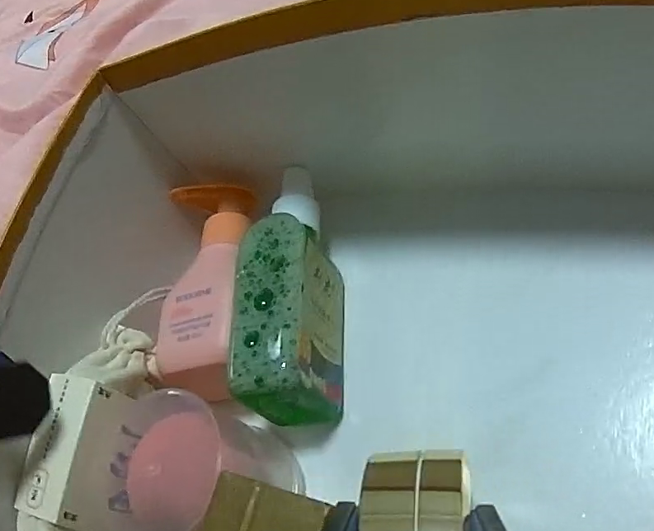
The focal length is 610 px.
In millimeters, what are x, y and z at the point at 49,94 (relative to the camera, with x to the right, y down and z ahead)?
(-202, -129, 405)

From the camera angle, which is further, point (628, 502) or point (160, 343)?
point (160, 343)

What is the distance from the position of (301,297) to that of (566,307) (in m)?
0.102

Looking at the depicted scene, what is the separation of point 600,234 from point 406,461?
0.471ft

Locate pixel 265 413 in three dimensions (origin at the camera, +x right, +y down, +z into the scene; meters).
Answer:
(-0.024, 0.056, 0.234)

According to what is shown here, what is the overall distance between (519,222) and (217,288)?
0.424 feet

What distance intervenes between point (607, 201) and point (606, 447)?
0.104 meters

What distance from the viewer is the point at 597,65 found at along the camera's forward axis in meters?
0.189

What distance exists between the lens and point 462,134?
0.795 ft

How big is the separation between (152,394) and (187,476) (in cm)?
3.7

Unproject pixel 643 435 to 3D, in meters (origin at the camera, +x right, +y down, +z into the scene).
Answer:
(0.109, 0.057, 0.188)

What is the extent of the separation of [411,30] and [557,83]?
0.054m

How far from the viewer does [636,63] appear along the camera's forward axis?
18.1cm

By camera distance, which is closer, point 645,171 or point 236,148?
point 645,171

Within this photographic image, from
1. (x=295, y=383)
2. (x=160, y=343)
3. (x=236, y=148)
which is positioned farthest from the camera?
(x=236, y=148)

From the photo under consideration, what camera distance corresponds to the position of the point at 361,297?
26.8cm

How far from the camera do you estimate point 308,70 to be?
0.233 m

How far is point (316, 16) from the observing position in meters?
0.209

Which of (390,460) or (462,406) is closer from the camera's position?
(390,460)

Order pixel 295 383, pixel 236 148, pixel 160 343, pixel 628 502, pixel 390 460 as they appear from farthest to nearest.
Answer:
pixel 236 148
pixel 160 343
pixel 295 383
pixel 628 502
pixel 390 460

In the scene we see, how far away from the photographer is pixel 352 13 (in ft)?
0.669

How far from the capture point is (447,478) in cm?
13.3

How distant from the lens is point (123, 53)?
0.373 metres
